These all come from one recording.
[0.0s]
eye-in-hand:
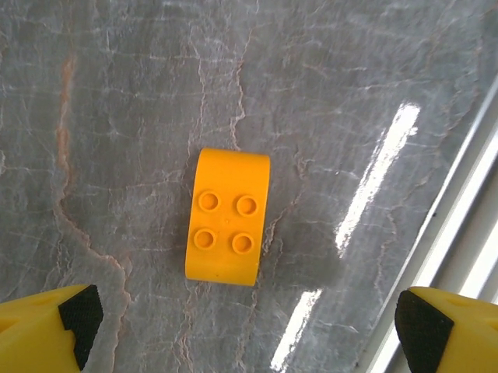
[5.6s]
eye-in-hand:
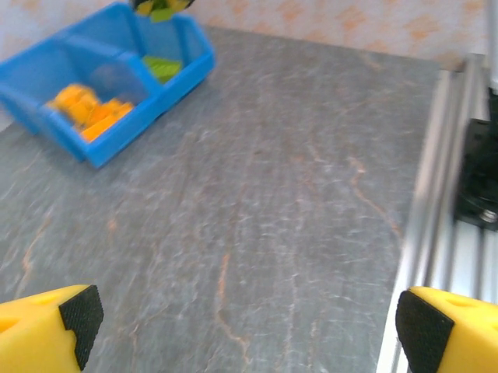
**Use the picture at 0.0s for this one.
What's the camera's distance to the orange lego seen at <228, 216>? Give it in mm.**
131 mm

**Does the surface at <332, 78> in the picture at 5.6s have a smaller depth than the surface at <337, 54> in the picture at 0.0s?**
no

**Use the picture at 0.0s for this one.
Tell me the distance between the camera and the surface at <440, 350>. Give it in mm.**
74 mm

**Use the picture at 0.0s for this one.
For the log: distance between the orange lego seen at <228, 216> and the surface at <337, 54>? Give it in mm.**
95 mm

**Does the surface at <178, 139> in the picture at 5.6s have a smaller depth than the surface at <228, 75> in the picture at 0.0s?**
no

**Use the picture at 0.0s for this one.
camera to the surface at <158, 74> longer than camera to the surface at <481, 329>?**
yes

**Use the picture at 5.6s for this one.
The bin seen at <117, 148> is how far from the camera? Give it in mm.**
474 mm

